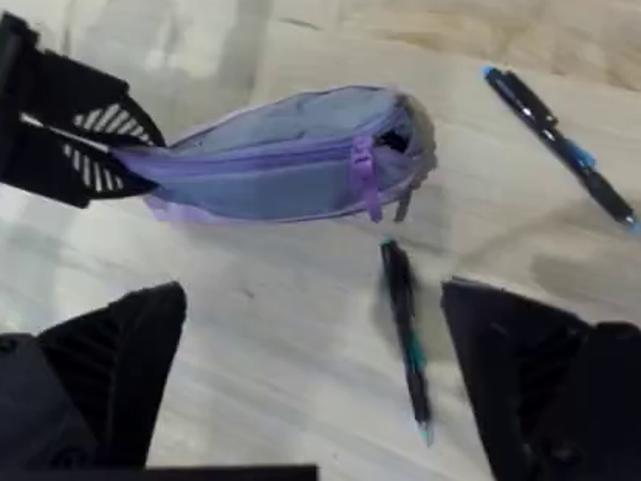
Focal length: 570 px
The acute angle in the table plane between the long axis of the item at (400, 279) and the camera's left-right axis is 82 degrees.
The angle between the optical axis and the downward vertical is 19 degrees.
